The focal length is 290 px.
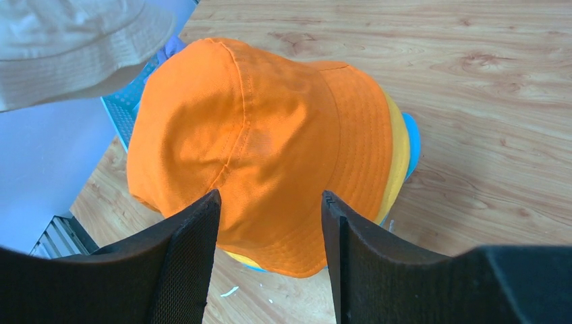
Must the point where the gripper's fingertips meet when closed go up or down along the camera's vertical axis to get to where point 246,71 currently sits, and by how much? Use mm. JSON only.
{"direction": "up", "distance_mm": 78}

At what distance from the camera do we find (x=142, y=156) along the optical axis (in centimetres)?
20.1

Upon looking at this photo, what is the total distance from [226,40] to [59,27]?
0.824ft

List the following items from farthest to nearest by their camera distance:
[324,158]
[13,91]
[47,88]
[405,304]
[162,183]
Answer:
[47,88] > [13,91] > [324,158] > [162,183] > [405,304]

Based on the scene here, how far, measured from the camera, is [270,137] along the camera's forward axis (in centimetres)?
19.5

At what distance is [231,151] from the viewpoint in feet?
0.63

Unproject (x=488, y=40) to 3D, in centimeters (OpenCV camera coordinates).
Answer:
(27.9, -16.3, 39.1)

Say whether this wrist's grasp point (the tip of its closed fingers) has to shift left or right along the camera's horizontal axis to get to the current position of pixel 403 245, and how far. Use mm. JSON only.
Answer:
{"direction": "right", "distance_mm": 39}

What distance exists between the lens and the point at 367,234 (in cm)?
8.8

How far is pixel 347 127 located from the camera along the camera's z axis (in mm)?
224

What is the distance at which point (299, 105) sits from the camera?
199mm

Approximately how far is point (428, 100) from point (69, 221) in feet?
2.78

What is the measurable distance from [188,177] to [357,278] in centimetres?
14.2

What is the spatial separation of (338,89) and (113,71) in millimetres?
321

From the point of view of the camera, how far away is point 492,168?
1.091ft

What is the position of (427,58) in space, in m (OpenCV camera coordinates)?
(0.213, -0.150, 0.423)

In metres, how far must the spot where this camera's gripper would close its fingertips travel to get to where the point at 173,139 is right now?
0.08

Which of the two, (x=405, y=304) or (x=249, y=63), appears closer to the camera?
(x=405, y=304)

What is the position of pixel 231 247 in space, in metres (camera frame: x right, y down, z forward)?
(-0.043, 0.072, 0.238)

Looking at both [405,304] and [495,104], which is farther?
[495,104]

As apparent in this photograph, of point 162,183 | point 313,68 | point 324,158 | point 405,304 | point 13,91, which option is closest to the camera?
point 405,304

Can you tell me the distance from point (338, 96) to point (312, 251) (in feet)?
0.42

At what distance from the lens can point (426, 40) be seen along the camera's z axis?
0.43m

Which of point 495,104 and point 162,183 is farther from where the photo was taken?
point 495,104

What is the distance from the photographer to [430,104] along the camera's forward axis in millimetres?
396

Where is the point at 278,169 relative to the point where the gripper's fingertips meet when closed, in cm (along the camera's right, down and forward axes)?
(0.3, -1.4, 4.7)

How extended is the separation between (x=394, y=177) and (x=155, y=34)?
368mm
